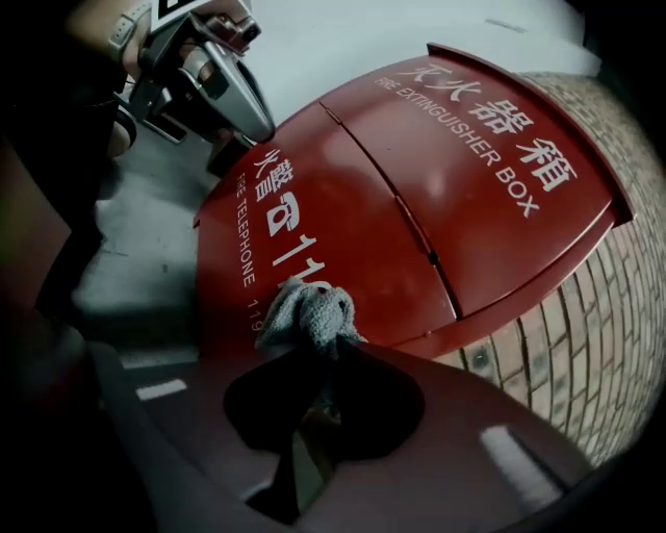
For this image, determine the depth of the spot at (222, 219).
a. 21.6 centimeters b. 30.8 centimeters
a
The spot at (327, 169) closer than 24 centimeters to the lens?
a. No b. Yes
b
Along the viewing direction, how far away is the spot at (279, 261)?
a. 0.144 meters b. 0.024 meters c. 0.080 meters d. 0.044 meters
a
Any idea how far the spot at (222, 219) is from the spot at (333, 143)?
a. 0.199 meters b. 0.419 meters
a
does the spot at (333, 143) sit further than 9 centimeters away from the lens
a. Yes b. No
a
